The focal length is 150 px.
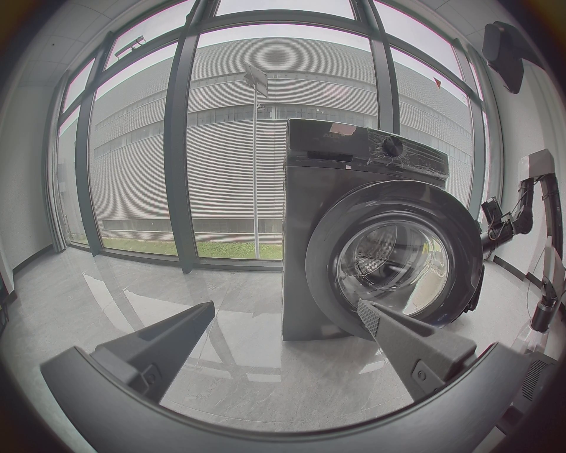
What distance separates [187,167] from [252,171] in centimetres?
48.7

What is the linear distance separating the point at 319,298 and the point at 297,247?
0.183 meters

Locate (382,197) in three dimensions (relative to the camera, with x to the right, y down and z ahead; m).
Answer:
(0.267, -0.078, 0.363)

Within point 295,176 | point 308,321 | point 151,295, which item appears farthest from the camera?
point 151,295

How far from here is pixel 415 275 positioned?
486 millimetres

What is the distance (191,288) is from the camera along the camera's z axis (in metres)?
0.893

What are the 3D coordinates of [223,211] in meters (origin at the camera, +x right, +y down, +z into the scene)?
(-0.425, -0.108, 1.065)

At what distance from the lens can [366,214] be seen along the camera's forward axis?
0.382 m

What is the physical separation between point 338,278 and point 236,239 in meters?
0.867

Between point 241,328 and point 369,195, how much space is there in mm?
778

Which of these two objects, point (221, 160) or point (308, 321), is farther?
point (221, 160)

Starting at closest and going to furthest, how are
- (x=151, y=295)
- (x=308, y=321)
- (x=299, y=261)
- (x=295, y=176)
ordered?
(x=295, y=176)
(x=299, y=261)
(x=308, y=321)
(x=151, y=295)

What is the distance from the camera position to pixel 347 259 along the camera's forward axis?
1.428ft

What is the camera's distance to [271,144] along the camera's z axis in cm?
92.7

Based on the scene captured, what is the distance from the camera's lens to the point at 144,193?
39.48 inches

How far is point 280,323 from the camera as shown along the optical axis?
68.9 centimetres

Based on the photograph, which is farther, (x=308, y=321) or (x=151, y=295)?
(x=151, y=295)

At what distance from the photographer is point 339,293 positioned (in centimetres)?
45.0

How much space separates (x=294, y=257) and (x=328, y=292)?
0.160m

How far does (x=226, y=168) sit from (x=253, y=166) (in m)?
0.191

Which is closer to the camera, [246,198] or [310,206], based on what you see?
[310,206]

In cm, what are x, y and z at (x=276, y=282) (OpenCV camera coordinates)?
(-3.9, 38.7, 101.3)

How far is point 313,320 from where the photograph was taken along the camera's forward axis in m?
0.531
